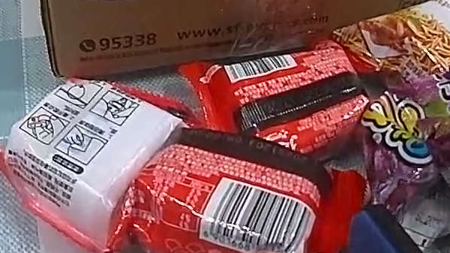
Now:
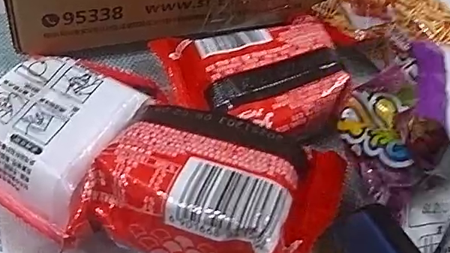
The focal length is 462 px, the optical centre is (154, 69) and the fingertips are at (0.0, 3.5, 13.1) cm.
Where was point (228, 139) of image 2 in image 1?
[257, 161]
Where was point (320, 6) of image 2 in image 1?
[341, 31]
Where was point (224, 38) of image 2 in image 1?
[251, 63]
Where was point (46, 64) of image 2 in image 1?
[84, 88]
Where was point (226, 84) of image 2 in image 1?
[253, 108]
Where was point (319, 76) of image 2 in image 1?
[341, 100]
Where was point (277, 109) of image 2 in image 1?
[302, 132]
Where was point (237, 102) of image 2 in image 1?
[264, 125]
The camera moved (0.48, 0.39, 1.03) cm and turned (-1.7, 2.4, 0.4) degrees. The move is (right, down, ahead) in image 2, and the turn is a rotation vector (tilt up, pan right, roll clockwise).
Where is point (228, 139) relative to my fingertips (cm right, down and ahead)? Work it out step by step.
Match in image 1: (257, 161)
Lens distortion: small
With the camera's turn undone = (257, 161) rotated by (1.7, -2.4, -0.4) degrees = (237, 145)
Shift in x = 237 - 228 = 9 px, too small to triangulate
Estimated depth: about 12.7 cm
Right of the camera = (x - centre x) * depth / focal length = (228 - 154) * 12.7 / 462 = 2.0 cm
Down from the camera = (y - centre y) * depth / focal length = (139 - 69) * 12.7 / 462 = 1.9 cm
Offset = (right, down, depth) - fingertips = (2.0, 1.9, 12.7) - (0.0, 3.5, 13.1) = (2.0, -1.6, -0.4) cm
Between the fingers? maybe
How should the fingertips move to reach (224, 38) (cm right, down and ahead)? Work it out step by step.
Match in image 1: (251, 63)
Lens distortion: small
With the camera's turn undone = (251, 63) rotated by (1.7, -2.4, -0.4) degrees = (231, 49)
Shift in y = 49 - 38 = 11 px
Pixels from centre = 49 - 69 = -20 px
Depth = (focal length * move down - pixels from centre * move ahead) / shift = (462 * 0.39 - (-20) * 1.03) / 11 = (180.18 - (-20.6)) / 11 = 200.78 / 11 = 18.3 cm
Right of the camera = (x - centre x) * depth / focal length = (224 - 154) * 18.3 / 462 = 2.8 cm
Down from the camera = (y - centre y) * depth / focal length = (38 - 69) * 18.3 / 462 = -1.2 cm
Offset = (right, down, depth) - fingertips = (2.8, -1.2, 18.3) - (0.0, 3.5, 13.1) = (2.8, -4.7, 5.2) cm
Between the fingers? no
